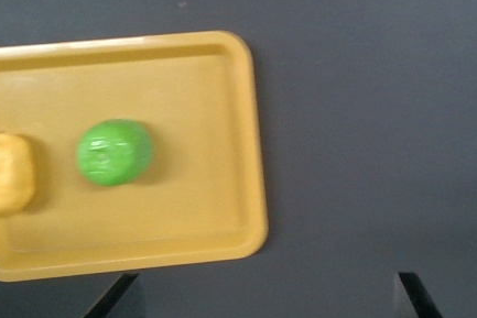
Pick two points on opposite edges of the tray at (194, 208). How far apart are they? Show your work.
Physical span ≈ 26.1 cm
Edge pixels: (93, 40), (115, 269)
Span in pixels = √((115 − 93)² + (269 − 40)²) = 230 px
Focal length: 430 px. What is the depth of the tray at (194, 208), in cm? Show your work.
Depth = focal length × physical span / span in pixels = 430 × 26.1 / 230 = 48.8 cm
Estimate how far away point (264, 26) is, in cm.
49.7
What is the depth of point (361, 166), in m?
0.526
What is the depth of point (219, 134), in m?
0.506
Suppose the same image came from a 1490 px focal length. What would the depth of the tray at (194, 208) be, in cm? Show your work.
Depth = focal length × physical span / span in pixels = 1490 × 26.1 / 230 = 169.1 cm
